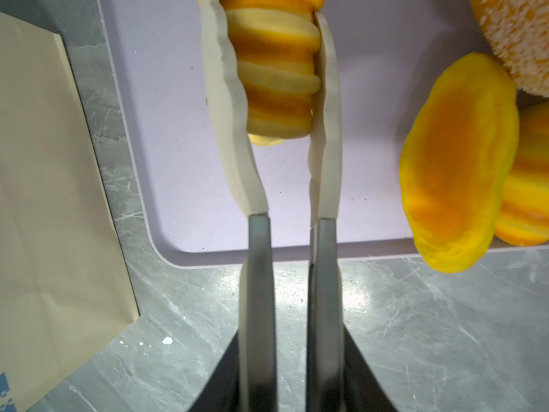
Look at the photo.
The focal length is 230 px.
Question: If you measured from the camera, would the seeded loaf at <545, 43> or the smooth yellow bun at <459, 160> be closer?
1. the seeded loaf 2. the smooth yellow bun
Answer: 1

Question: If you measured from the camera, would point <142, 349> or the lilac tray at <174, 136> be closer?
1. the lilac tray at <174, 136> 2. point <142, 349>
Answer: 1

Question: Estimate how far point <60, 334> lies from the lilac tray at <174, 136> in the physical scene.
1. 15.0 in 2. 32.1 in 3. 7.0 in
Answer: 3

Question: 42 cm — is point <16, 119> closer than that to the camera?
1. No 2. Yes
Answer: 2

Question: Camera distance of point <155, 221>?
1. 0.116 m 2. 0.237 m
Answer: 2

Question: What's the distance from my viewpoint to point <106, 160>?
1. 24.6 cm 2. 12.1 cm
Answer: 1

